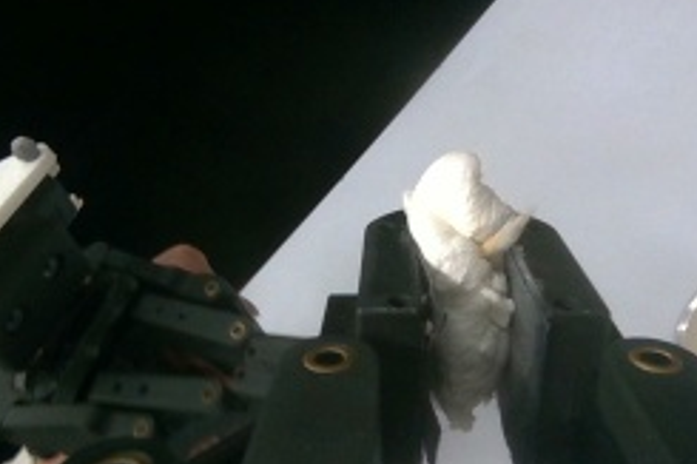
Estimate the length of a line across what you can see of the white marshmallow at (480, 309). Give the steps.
Real span ≈ 3.8 cm
Edges: (455, 152), (495, 394)
Apparent span = √((495 − 455)² + (394 − 152)²) = 245 px
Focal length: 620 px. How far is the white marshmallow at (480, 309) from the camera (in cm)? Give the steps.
Distance from the camera = focal length × real span ÷ apparent span = 620 × 3.8 ÷ 245 = 9.6 cm
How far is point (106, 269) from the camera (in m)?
0.216
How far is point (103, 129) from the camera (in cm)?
85.0
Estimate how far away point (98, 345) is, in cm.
19.9
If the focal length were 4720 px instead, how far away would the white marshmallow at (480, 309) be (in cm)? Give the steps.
Distance from the camera = focal length × real span ÷ apparent span = 4720 × 3.8 ÷ 245 = 73.2 cm
